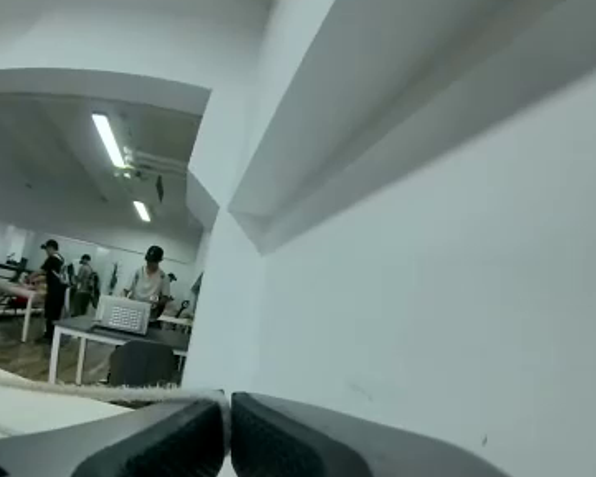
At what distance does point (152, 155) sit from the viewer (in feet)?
9.055

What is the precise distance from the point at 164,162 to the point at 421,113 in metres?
3.245

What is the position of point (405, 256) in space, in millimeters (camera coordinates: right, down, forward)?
(137, 21, 321)

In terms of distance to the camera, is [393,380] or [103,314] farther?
[103,314]

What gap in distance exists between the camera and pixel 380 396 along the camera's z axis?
276 millimetres

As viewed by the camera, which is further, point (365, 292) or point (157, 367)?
point (157, 367)

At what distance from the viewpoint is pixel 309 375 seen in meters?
0.429

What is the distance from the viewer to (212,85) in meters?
1.130

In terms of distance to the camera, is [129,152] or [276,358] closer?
[276,358]

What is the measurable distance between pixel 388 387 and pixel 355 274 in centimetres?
17.7

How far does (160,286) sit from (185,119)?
208.9 cm

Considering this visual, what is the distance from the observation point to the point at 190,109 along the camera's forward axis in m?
1.249

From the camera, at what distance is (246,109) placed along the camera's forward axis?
1.055 m

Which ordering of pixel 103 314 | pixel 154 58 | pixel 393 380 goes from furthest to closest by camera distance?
pixel 103 314 → pixel 154 58 → pixel 393 380

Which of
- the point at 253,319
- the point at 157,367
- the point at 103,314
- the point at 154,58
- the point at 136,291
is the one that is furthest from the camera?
the point at 136,291

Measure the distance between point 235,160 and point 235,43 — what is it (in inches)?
35.07

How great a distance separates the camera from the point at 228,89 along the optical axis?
3.467ft

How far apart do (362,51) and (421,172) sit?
18.8 centimetres

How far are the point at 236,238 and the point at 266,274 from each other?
179 millimetres

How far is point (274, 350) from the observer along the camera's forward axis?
60.2 centimetres

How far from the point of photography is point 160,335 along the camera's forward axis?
1.776 meters

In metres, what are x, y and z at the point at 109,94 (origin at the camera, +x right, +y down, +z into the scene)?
(-1.002, -0.871, 1.067)

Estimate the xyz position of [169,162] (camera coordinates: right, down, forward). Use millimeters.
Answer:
(-1608, -1033, 2886)
